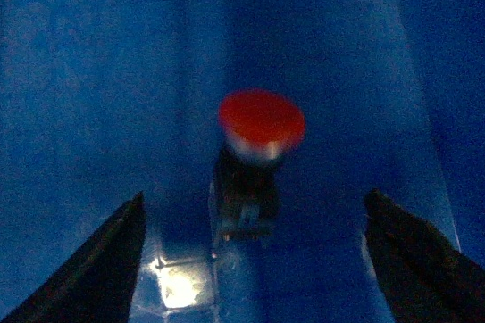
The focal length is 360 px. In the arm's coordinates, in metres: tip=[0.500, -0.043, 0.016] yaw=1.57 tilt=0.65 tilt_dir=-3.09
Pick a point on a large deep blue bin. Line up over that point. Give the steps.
Large deep blue bin: at (91, 36)
Spot straight below the gripper: (248, 205)
Error right in the picture ≈ -0.103 m
Error up in the picture ≈ 0.112 m
Picture right, in the arm's axes = (cos(yaw), sin(yaw)) = (cos(1.57), sin(1.57)) = (0.001, 1.000)
Picture up, in the arm's axes = (-sin(yaw), cos(yaw)) = (-1.000, 0.001)
Move = error right · picture right + error up · picture up = -0.103 · (0.001, 1.000) + 0.112 · (-1.000, 0.001) = (-0.112, -0.103) m
Goal = tip + move = (0.500, -0.043) + (-0.112, -0.103) = (0.388, -0.146) m
Length of the move = √((-0.112)² + (-0.103)²) = 0.152 m
Lined up to begin with (within 0.02 m)? 0.152 ≥ 0.02, so no
